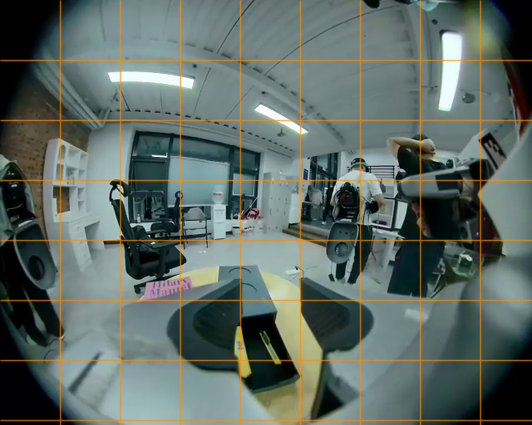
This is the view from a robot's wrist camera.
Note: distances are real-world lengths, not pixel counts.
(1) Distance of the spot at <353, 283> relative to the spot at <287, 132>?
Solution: Around 3.46m.
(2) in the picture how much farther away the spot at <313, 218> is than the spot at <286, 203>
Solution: Around 1.04m.
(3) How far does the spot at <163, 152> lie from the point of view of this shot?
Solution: Around 2.25m.
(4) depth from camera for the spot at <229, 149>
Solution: Around 3.25m.
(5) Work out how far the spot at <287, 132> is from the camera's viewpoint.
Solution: Around 2.89m.
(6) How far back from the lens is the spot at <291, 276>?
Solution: Around 1.66m.
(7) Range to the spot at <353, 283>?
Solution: Around 1.31m.
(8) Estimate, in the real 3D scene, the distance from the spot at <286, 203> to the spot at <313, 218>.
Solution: Around 1.67m.
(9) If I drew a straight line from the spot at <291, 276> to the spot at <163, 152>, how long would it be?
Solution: Around 3.68m.
